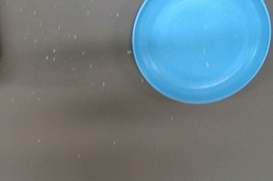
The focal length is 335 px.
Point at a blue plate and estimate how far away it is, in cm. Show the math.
Position in the image: (202, 35)
Endpoints: (132, 35), (271, 35)
Apparent size = 271 - 132 = 139 px
Actual size ~ 19.9 cm
Distance from the camera = focal length * actual size / apparent size = 335 * 19.9 / 139 = 48.0 cm
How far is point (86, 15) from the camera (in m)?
0.51
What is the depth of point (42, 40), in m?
0.53
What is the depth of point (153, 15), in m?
0.49
